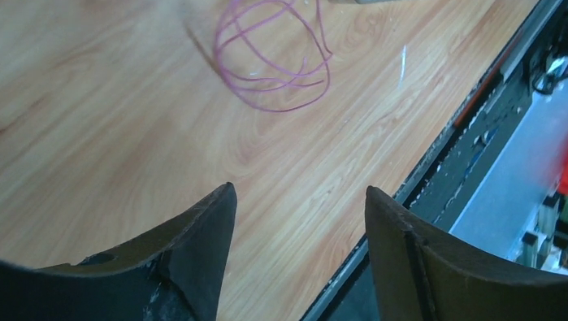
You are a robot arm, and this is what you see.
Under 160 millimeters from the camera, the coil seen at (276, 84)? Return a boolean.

False

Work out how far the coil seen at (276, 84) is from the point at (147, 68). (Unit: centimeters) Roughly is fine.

Around 7 centimeters.

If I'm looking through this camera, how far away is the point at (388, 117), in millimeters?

Around 289 millimeters.

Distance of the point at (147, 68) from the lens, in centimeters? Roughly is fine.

Around 16 centimeters.

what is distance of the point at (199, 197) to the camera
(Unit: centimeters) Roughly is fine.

Around 20 centimeters.

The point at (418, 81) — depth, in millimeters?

Around 301 millimeters.

